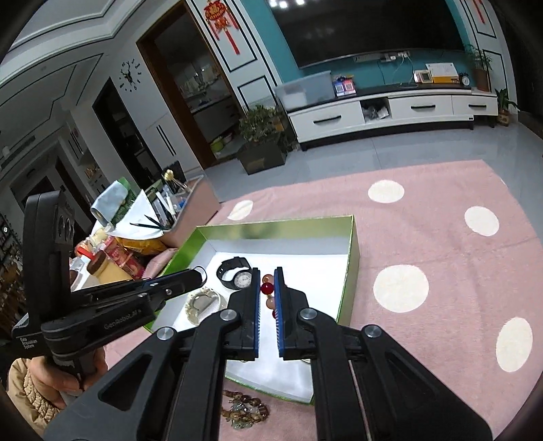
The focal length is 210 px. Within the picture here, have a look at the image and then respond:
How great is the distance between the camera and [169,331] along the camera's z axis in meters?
0.07

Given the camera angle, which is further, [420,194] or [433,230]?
[420,194]

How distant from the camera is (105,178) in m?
2.80

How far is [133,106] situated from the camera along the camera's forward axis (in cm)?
219.1

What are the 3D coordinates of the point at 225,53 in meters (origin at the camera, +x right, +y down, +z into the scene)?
(-0.424, -1.634, 1.525)

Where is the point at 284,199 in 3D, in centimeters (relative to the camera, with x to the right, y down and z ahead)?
(3.5, -4.5, 45.4)

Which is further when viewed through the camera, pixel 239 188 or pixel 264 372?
pixel 239 188

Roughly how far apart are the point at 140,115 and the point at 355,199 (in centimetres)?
311.9

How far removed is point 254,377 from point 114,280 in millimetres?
355

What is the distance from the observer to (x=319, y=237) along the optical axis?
10.86 inches

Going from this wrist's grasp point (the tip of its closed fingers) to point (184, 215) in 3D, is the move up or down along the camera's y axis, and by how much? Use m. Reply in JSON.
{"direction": "up", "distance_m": 0.048}

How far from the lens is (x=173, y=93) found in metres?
2.12

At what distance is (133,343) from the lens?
29.0 centimetres

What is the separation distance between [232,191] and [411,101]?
1.68 m

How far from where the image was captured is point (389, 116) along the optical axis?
4.350 ft

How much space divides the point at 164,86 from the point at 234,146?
1410 mm

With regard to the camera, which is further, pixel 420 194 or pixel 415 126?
pixel 415 126

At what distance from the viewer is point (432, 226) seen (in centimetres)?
24.3

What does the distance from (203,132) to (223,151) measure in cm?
44.0

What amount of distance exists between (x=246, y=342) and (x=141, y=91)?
10.223 ft

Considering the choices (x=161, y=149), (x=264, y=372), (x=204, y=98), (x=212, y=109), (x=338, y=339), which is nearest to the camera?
(x=338, y=339)

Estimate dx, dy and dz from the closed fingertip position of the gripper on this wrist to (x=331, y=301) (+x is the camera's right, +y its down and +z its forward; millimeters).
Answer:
(77, 64, 108)

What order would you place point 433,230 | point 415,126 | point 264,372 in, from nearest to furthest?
point 264,372 < point 433,230 < point 415,126

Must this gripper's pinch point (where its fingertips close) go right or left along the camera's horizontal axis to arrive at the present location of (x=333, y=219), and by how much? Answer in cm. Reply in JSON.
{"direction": "right", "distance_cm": 7.8}

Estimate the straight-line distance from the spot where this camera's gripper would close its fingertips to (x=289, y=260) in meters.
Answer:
0.19

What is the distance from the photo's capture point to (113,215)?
0.53 m

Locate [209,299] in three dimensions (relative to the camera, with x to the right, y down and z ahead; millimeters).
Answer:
(-93, 125, 304)
